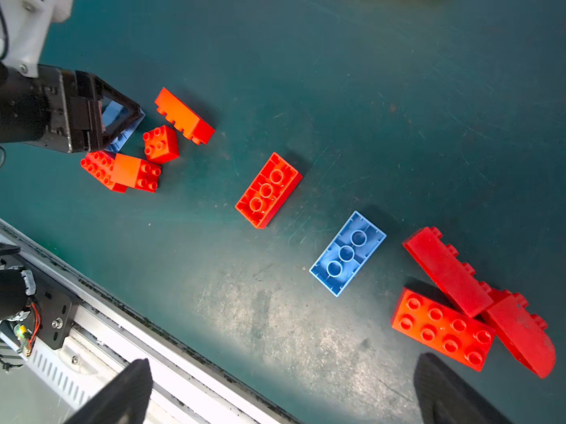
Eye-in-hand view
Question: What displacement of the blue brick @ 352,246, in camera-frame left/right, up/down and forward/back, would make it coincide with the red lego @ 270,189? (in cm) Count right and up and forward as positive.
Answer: [-7.3, +5.1, +2.9]

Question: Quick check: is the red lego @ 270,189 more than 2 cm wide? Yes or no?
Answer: Yes

